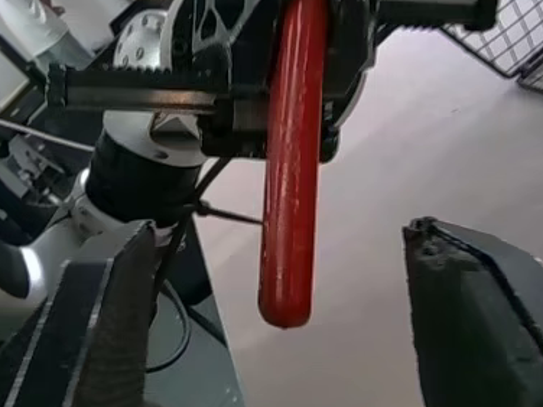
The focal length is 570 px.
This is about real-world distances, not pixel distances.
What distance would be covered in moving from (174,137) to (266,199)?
0.203m

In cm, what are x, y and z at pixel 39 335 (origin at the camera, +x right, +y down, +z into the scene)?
(-2.8, 1.6, 6.7)

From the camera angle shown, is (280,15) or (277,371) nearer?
(280,15)

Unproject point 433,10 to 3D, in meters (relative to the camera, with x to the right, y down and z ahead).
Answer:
(0.042, -0.050, 0.148)

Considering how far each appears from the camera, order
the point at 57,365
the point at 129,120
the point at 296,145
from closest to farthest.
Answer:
the point at 57,365 → the point at 296,145 → the point at 129,120

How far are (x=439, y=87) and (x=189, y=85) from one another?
1.009 feet

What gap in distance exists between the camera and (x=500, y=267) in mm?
78

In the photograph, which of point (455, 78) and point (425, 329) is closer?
point (425, 329)

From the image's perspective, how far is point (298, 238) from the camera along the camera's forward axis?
8.7 centimetres

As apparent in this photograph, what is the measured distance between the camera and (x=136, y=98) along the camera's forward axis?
0.140m

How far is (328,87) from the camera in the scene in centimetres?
10.3

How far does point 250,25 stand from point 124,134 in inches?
7.84

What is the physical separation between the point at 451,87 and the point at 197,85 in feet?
0.987

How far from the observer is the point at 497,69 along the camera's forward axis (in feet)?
1.234

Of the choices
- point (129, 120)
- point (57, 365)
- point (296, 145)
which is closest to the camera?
point (57, 365)

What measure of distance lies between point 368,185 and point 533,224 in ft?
0.407

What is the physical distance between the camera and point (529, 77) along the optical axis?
0.358 meters

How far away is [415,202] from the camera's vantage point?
34.6 centimetres

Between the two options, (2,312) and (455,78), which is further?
(455,78)

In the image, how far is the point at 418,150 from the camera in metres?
0.381

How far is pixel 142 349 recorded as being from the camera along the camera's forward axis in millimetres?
85

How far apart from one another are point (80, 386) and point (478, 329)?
48 millimetres

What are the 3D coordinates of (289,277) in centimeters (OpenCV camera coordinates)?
(0.3, 1.1, 8.5)
